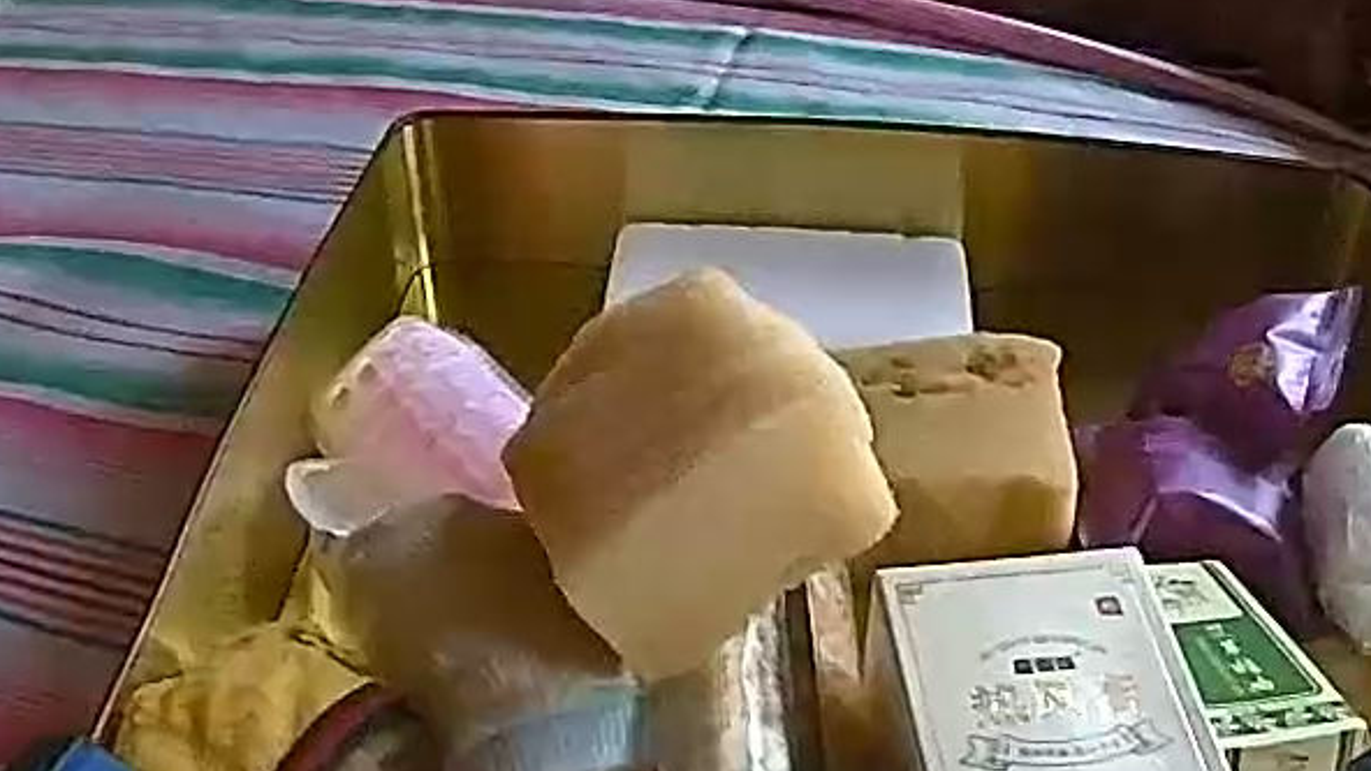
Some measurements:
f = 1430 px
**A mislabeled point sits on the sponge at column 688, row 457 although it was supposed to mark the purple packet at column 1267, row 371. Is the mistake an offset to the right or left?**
left

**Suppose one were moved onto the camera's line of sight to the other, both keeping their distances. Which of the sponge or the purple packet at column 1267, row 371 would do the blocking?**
the sponge

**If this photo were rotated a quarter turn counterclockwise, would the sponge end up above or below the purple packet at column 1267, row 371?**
below

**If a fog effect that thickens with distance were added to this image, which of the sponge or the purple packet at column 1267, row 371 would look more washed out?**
the purple packet

